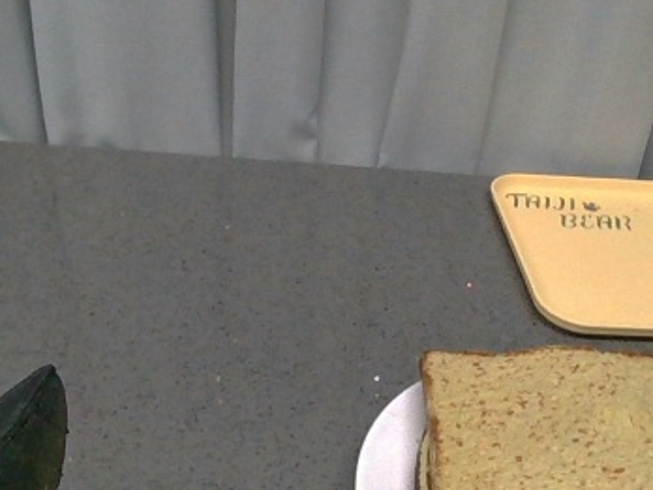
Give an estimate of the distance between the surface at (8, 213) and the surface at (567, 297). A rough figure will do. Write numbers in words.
Forty-six centimetres.

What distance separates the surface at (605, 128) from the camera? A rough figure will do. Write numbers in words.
Seventy-one centimetres.

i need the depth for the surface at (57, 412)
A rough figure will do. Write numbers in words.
Nine centimetres.

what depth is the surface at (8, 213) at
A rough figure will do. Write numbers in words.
Sixty-three centimetres.

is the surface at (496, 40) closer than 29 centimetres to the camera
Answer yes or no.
No.

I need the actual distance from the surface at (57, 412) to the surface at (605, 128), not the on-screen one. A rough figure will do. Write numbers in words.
Seventy centimetres.

